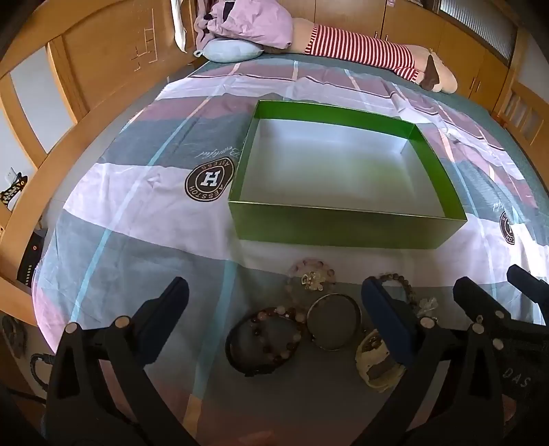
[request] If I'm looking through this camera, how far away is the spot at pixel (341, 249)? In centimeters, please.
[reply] 23.3 centimeters
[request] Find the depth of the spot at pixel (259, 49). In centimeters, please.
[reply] 63.4 centimeters
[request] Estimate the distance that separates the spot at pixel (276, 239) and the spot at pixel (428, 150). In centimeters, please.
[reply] 26.8 centimeters
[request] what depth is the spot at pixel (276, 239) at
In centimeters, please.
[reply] 23.2 centimeters
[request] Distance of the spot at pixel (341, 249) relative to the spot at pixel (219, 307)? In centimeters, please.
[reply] 14.9 centimeters
